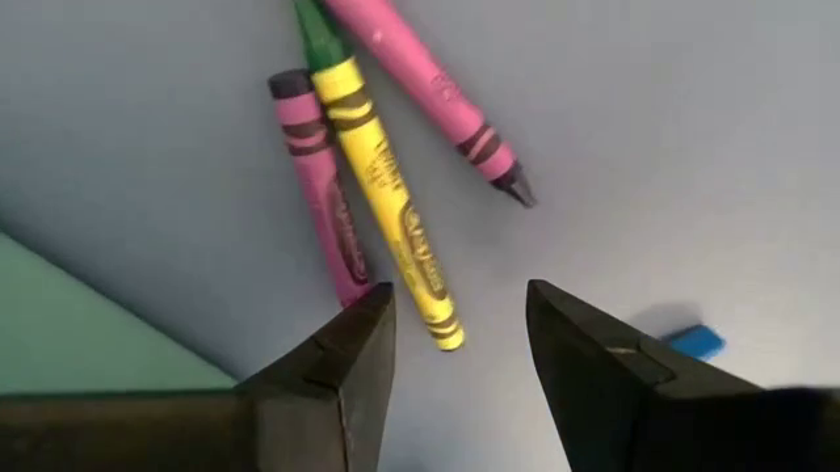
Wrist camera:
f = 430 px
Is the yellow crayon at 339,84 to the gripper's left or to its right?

Left

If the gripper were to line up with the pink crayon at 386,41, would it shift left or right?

Left

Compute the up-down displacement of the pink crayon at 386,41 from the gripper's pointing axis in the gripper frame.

Up by 6.1 centimeters

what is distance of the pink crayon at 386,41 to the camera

7.7 centimeters

